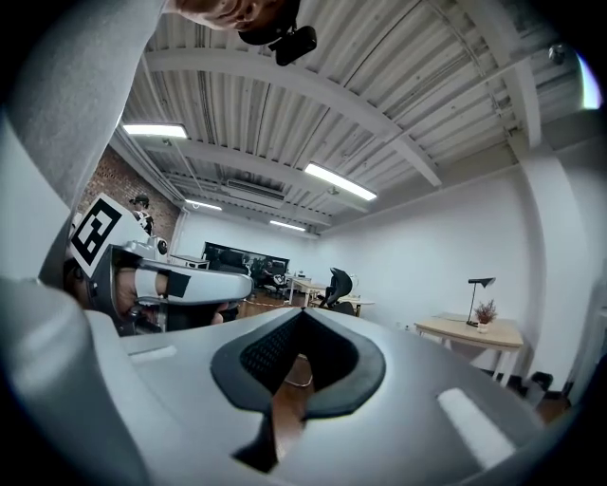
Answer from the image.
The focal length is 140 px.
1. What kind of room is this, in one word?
Office
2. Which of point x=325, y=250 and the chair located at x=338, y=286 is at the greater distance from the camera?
Point x=325, y=250.
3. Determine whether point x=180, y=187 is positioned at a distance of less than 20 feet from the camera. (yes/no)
Yes.
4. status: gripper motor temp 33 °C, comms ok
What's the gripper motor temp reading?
33 °C
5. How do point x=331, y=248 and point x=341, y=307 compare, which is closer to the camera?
Point x=341, y=307.
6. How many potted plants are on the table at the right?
There is one potted plant.
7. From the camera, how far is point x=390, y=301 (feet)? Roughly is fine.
7 feet.
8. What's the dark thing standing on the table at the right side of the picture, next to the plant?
A desk lamp
